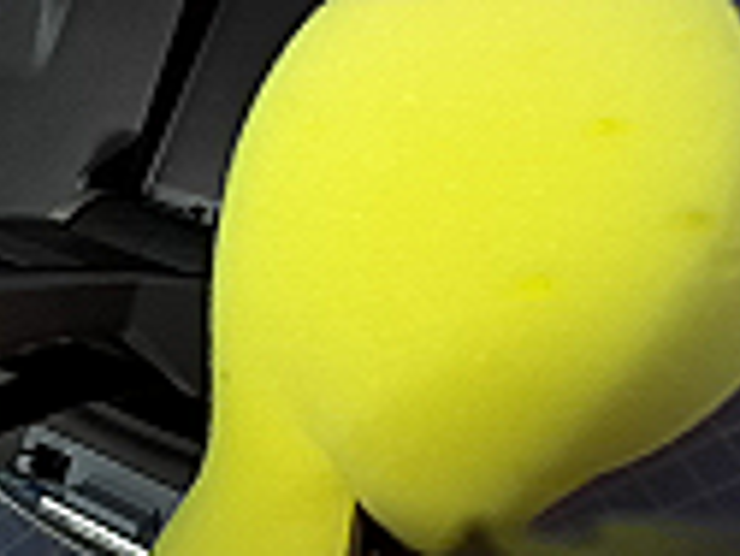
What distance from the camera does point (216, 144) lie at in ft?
1.578

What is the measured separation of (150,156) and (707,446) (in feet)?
2.351

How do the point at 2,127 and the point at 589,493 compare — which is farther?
the point at 589,493

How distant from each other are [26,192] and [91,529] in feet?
1.041

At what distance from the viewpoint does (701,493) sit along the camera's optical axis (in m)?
0.676

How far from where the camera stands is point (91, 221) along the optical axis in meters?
0.359

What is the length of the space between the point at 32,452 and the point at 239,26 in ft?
1.468

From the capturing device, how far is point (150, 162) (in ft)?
1.556

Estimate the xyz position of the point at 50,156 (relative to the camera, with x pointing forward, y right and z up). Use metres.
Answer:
(0.471, -0.309, 0.118)

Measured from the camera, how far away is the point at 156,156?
0.480m

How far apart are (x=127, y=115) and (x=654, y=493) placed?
74.7 cm

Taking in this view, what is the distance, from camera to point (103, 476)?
1.405 feet

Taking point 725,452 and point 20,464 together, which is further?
point 725,452

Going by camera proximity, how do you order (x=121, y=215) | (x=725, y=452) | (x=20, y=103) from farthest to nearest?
(x=725, y=452), (x=20, y=103), (x=121, y=215)

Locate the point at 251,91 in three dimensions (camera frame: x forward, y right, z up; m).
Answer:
(0.476, -0.111, 0.175)

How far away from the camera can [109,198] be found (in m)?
0.388

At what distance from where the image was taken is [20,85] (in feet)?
1.580

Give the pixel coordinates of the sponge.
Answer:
(500, 280)
